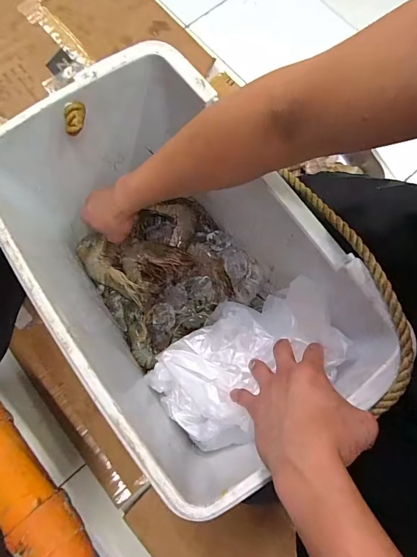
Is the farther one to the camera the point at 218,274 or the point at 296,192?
the point at 218,274

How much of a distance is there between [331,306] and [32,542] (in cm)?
37.3

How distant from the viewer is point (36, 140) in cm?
41.3

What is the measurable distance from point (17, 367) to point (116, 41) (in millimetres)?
731

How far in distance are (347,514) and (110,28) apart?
38.66 inches

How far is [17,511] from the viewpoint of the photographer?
33.8cm

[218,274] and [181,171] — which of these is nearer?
[181,171]

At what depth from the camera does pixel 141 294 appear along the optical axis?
57.9 cm

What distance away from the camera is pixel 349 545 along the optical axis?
8.54 inches

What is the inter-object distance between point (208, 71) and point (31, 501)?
2.748 ft

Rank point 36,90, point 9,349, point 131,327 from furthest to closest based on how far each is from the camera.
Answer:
1. point 36,90
2. point 9,349
3. point 131,327

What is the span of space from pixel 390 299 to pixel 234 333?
8.20 inches

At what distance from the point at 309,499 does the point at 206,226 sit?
0.462m

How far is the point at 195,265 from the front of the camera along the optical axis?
0.582 m

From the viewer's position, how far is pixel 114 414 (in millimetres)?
314

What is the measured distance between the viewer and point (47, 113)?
15.54 inches

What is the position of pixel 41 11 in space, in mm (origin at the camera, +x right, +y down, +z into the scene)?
(-384, -612, 817)

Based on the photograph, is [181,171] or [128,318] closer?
[181,171]

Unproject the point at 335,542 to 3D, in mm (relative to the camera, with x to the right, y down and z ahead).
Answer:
(78, 161, 222)

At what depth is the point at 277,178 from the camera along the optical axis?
0.390 meters

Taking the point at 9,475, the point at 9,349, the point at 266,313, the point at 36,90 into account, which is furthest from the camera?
the point at 36,90

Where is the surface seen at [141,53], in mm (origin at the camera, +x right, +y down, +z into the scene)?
(-76, -254, 406)

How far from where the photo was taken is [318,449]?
0.264m
